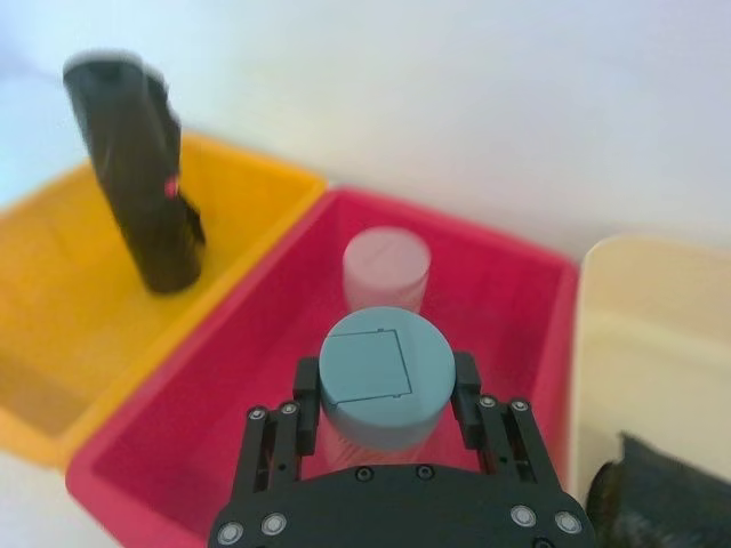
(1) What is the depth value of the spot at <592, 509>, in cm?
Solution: Around 23 cm
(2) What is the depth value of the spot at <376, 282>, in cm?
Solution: Around 25 cm
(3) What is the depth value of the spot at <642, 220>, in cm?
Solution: Around 33 cm
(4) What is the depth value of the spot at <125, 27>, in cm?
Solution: Around 44 cm
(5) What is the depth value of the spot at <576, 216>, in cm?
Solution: Around 36 cm
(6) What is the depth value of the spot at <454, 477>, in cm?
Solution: Around 10 cm
